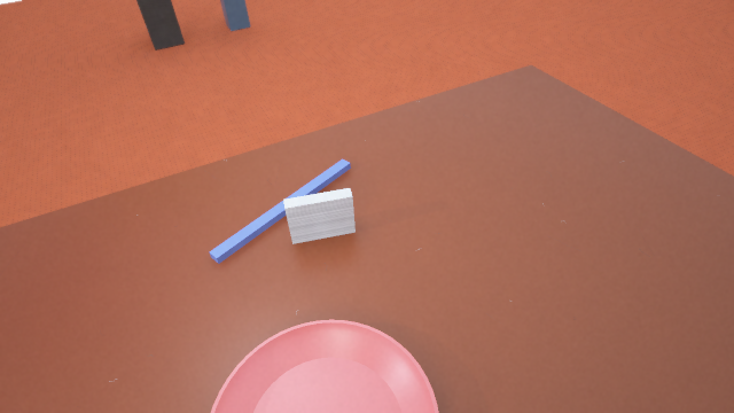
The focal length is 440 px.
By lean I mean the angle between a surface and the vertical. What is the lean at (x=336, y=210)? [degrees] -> 0
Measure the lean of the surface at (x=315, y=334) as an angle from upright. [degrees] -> 48
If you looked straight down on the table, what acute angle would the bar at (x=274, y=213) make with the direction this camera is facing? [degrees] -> 43
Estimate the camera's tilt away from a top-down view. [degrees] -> 47
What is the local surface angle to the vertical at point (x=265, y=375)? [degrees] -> 54
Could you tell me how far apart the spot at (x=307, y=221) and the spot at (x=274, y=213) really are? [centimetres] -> 6
